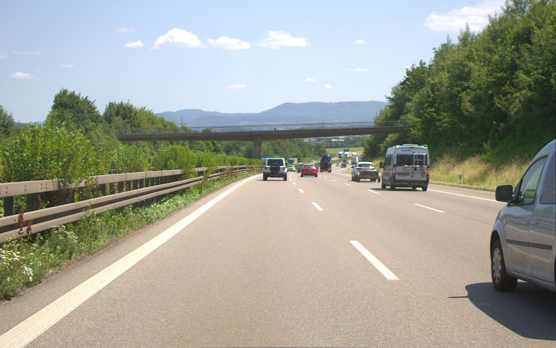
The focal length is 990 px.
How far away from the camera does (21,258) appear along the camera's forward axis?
10.5m

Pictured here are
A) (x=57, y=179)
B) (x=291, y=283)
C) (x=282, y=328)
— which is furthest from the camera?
(x=57, y=179)

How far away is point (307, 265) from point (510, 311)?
4603 mm

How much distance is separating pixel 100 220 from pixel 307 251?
3.46 m

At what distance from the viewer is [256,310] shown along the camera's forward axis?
990cm

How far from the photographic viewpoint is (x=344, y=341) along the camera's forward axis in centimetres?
826

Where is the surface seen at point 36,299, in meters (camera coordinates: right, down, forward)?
(-2.52, 1.35, 10.45)

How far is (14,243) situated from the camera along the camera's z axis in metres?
11.8

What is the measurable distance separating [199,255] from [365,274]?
10.8ft

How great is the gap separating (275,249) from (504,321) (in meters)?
7.56

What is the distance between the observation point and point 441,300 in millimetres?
10782

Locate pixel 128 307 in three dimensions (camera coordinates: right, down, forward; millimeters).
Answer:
(-1491, 1370, 10012)

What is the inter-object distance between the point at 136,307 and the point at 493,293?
13.6ft

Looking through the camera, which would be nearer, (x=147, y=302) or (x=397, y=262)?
(x=147, y=302)

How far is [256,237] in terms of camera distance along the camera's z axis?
19032 mm

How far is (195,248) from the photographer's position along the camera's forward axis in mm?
16548

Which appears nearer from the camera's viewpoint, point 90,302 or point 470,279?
point 90,302

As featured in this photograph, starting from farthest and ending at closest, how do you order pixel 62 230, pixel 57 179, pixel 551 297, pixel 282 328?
1. pixel 57 179
2. pixel 62 230
3. pixel 551 297
4. pixel 282 328

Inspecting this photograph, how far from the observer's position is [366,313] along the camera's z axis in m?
9.87

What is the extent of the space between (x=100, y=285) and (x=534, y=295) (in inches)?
195

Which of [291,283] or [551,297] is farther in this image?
[291,283]

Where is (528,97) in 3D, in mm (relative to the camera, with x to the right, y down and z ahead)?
(20113, -5781, 78953)

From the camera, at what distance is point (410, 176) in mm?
53163
